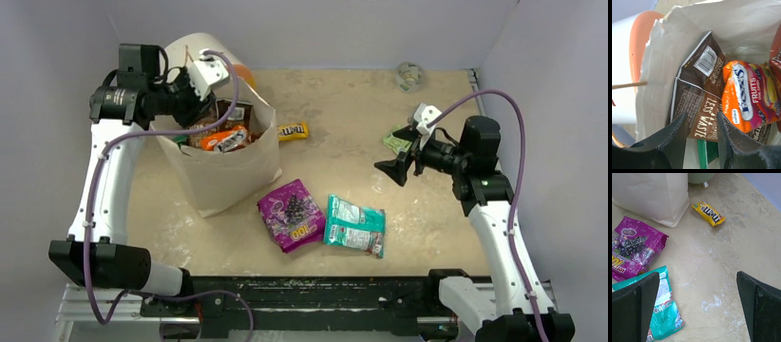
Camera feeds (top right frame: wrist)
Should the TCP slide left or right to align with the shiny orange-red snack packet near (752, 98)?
right
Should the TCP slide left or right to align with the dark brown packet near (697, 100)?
left
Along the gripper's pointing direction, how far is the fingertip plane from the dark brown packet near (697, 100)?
Approximately 0.069 meters.
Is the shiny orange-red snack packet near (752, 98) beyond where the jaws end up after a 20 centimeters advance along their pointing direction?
No.
